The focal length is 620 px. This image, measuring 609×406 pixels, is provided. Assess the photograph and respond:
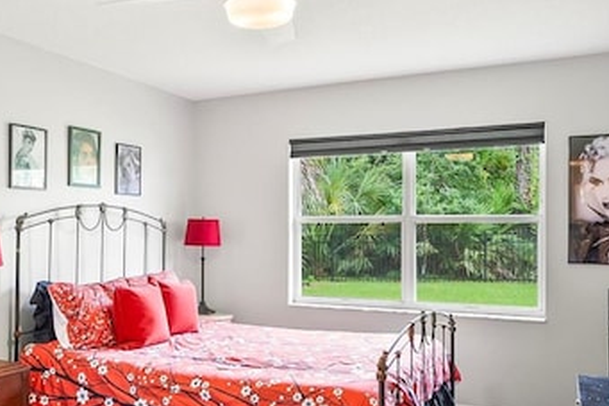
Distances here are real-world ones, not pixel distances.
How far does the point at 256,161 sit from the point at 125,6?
7.93ft

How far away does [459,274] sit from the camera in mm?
5072

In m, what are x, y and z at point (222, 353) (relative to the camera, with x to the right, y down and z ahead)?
(-0.50, 0.91, 3.67)

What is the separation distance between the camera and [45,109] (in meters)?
4.06

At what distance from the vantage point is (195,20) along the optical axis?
11.9 ft

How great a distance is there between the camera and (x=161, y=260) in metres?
5.31

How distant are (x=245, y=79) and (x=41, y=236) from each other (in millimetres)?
2077

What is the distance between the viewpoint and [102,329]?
374 cm

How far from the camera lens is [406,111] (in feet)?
16.8

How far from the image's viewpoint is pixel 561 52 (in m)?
4.60

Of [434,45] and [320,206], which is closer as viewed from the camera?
[434,45]

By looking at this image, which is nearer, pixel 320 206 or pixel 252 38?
pixel 252 38

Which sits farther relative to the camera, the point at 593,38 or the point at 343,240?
the point at 343,240

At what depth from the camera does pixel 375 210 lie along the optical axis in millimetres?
5327

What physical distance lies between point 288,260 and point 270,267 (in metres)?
0.18

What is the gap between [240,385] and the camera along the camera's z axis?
2.96m

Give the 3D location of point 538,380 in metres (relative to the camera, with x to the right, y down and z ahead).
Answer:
(1.64, 1.28, 4.69)

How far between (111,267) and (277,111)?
2.00 m

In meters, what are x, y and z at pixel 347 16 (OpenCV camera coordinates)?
(0.22, -1.04, 3.66)

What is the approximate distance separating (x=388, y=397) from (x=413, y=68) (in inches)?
111

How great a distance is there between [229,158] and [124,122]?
1.14m
